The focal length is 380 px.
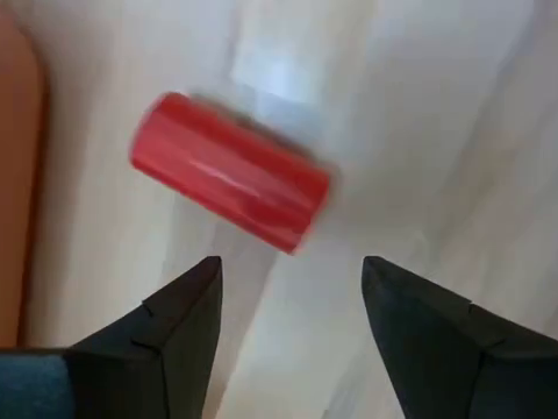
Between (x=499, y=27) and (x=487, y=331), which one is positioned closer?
(x=487, y=331)

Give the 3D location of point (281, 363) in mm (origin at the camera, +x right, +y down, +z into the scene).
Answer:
(1, 65, 159)

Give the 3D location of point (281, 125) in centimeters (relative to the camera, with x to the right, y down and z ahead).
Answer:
(0.1, -2.9, 13.2)

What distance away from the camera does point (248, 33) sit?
4.92 inches

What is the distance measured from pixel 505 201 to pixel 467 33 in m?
0.055

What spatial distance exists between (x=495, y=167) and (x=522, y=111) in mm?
18

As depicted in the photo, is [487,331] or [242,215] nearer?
[487,331]

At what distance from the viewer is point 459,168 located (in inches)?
5.03

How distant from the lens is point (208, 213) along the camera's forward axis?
14.5cm

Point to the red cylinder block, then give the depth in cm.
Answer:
(229, 187), 11.2 cm

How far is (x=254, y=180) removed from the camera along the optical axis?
111mm

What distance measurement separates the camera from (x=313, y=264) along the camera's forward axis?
0.145 m

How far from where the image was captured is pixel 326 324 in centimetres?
15.1

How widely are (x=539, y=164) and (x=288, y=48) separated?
8.9 cm

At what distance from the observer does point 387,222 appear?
136mm

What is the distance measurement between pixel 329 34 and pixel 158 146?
0.065m

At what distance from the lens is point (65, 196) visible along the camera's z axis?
0.496 feet

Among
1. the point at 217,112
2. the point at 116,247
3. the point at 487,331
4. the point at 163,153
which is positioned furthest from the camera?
the point at 116,247
